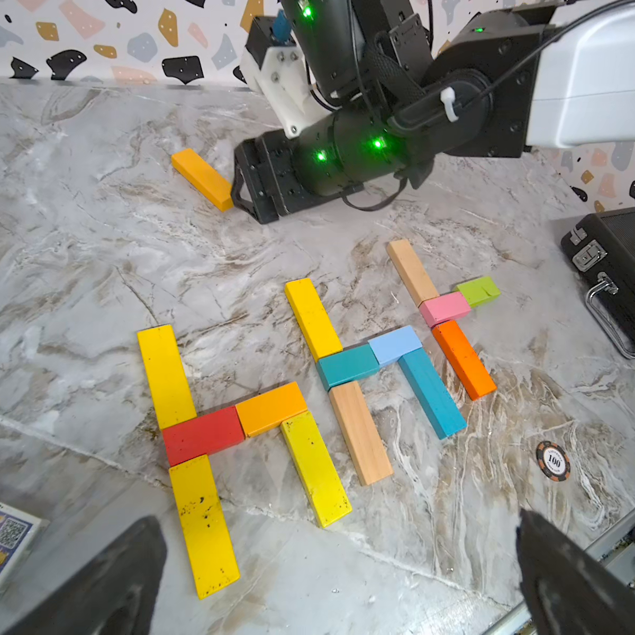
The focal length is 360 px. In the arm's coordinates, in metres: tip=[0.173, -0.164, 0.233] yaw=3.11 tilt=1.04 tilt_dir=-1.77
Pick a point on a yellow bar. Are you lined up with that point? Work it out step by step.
Yellow bar: pixel (202, 519)
Going straight down, the gripper lands at: (259, 552)
Offset right in the picture ≈ -0.046 m
Offset up in the picture ≈ 0.020 m
Picture right, in the arm's axes = (cos(yaw), sin(yaw)) = (cos(3.11), sin(3.11)) = (-1.000, 0.032)
Picture up, in the arm's axes = (-sin(yaw), cos(yaw)) = (-0.032, -1.000)
Move = offset right × picture right + offset up × picture up = -0.046 × (-1.000, 0.032) + 0.020 × (-0.032, -1.000) = (0.045, -0.021) m
Target = tip + move = (0.173, -0.164) + (0.045, -0.021) = (0.218, -0.185) m
Length of the move = √(0.045² + (-0.021)²) = 0.050 m
Lined up (within 0.02 m)? 0.050 ≥ 0.02, so no
